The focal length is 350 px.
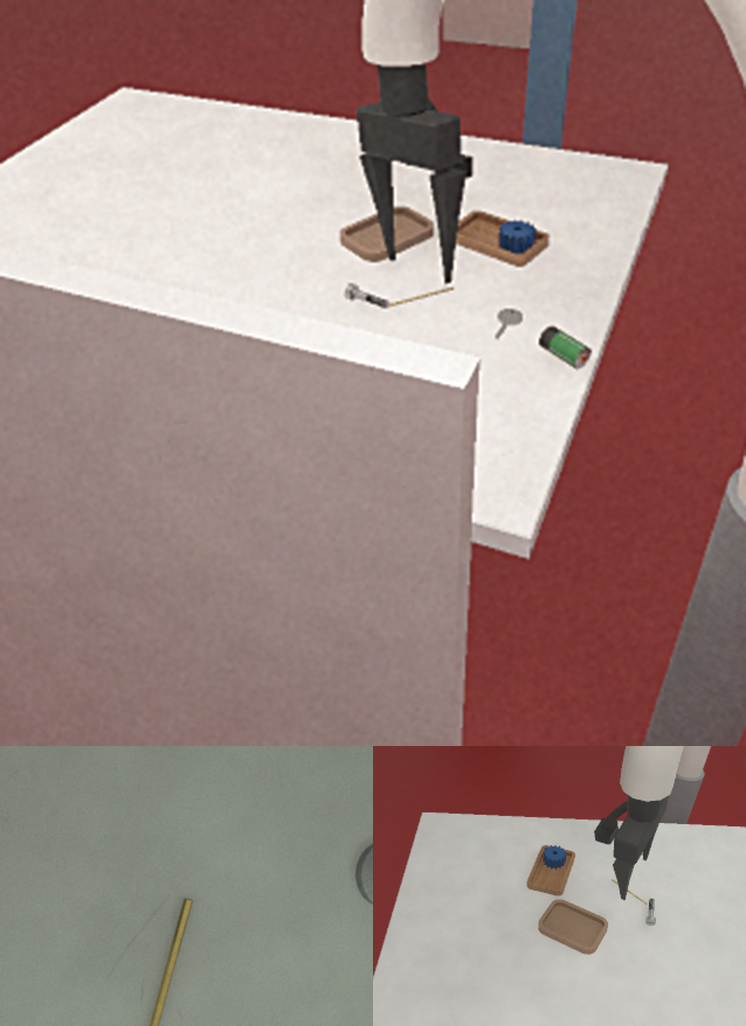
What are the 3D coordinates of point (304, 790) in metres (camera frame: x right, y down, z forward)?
(0.045, -0.036, 0.133)

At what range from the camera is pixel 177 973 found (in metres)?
0.131

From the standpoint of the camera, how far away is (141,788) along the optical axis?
12.1 centimetres

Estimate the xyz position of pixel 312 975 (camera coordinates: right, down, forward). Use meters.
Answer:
(0.053, 0.037, 0.143)

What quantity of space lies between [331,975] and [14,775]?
0.141 metres

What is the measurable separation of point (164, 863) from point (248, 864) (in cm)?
3.2

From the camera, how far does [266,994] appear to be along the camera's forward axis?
14.0cm

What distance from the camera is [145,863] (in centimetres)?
12.4

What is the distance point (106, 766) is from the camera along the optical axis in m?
0.117

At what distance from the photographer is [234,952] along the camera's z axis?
0.135 metres

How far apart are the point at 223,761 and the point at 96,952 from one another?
0.082m

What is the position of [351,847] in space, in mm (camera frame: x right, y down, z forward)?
(67, -15, 140)

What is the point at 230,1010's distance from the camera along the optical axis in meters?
0.137

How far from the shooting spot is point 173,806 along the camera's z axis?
12.3cm

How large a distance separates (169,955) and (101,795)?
61mm

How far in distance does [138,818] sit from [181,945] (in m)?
0.048

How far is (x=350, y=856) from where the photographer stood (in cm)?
14.0
